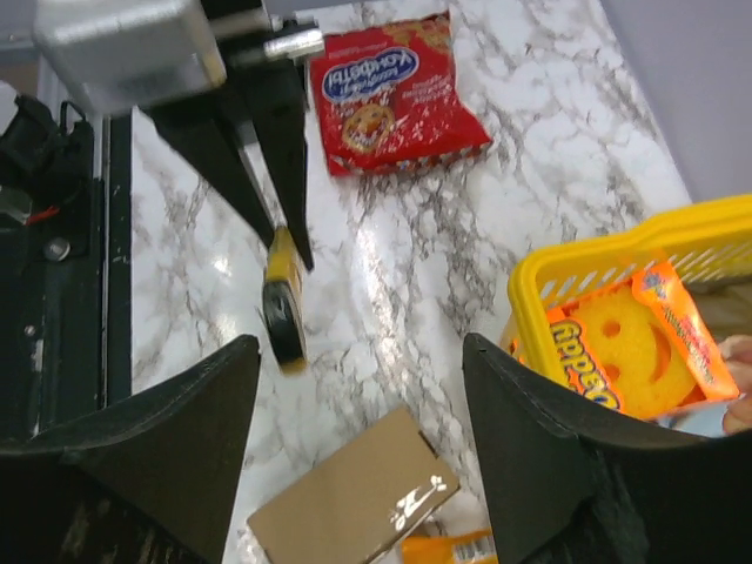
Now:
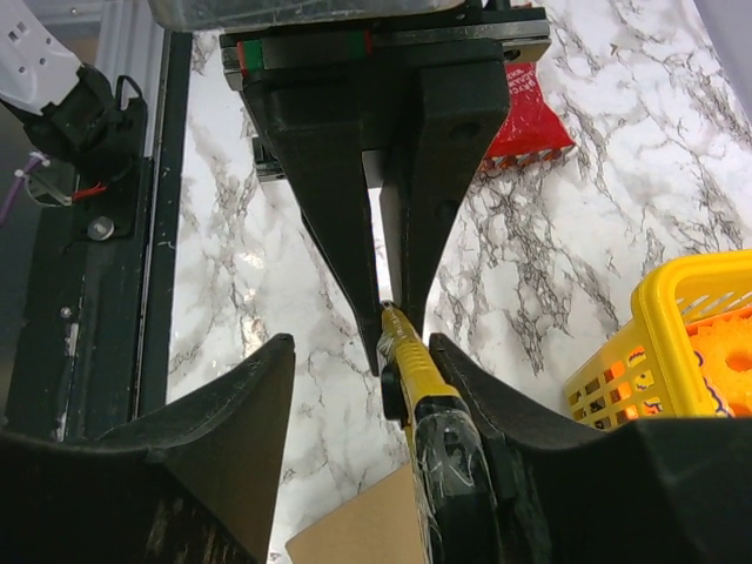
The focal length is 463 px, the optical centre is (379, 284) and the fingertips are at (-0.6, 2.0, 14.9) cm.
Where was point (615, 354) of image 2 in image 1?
[511, 331]
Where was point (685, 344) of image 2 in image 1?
[543, 322]
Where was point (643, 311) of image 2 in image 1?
[513, 297]
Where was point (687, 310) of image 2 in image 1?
[565, 289]
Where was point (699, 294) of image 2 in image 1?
[567, 275]
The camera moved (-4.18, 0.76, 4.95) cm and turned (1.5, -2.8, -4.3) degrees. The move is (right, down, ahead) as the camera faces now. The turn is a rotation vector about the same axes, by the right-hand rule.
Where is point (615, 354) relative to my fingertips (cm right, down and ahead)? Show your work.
Same point in image 1: (511, 331)
Lens distortion: small
Corrected for the turn = (511, 331) rotated by (-1.5, 2.8, 4.3) degrees = (532, 355)
Parallax in x = 532 - 615 = -83 px
Pixels from centre = 532 - 379 = 153 px
Depth = (focal length * move right - pixels from centre * move ahead) / parallax = (463 * (-4.18) - 153 * 4.95) / (-83) = (-1935.34 - 757.35) / (-83) = -2692.69 / (-83) = 32.4 cm
Right of the camera: about 16.6 cm
Down from the camera: about 5.0 cm
Offset = (right, down, depth) - fingertips = (16.6, 5.0, 32.4) - (-0.6, 2.0, 14.9) = (17.2, 3.0, 17.5) cm
Between the fingers? no
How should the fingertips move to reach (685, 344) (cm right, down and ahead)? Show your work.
Same point in image 1: (543, 322)
Lens distortion: small
Corrected for the turn = (543, 322) rotated by (-1.5, 2.8, 4.3) degrees = (566, 348)
Parallax in x = 566 - 685 = -119 px
Pixels from centre = 566 - 379 = 187 px
Depth = (focal length * move right - pixels from centre * move ahead) / parallax = (463 * (-4.18) - 187 * 4.95) / (-119) = (-1935.34 - 925.65) / (-119) = -2860.99 / (-119) = 24.0 cm
Right of the camera: about 16.1 cm
Down from the camera: about 3.2 cm
Offset = (right, down, depth) - fingertips = (16.1, 3.2, 24.0) - (-0.6, 2.0, 14.9) = (16.7, 1.2, 9.1) cm
Between the fingers? no
